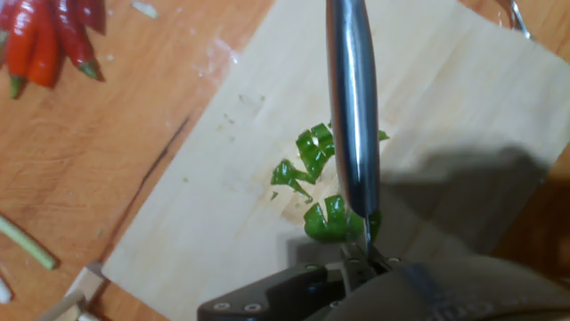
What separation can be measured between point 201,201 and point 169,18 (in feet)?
0.48

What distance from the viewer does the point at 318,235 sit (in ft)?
1.02

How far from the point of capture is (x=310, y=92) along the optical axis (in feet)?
1.00

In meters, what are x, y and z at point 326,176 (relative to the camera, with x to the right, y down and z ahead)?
(0.027, 0.011, 0.308)

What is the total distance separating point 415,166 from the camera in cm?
30.7

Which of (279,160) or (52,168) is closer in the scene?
(279,160)

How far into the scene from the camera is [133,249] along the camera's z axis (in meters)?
0.32

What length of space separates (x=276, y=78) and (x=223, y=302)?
219 millimetres

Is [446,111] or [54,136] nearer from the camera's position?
[446,111]

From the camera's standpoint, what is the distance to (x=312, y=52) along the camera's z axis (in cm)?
30.5

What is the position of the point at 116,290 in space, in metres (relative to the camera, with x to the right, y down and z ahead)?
(-0.145, 0.106, 0.336)

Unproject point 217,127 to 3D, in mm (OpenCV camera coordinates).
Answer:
(-56, -27, 309)

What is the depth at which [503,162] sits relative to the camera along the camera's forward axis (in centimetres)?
30.5

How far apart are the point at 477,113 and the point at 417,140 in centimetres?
4.9

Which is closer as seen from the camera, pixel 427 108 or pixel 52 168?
pixel 427 108

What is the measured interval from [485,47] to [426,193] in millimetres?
118

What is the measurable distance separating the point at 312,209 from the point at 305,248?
3.1 centimetres

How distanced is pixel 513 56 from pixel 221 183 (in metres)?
0.24

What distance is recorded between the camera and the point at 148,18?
323 millimetres

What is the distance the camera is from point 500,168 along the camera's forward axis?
30.6 centimetres

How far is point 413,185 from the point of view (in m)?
0.31
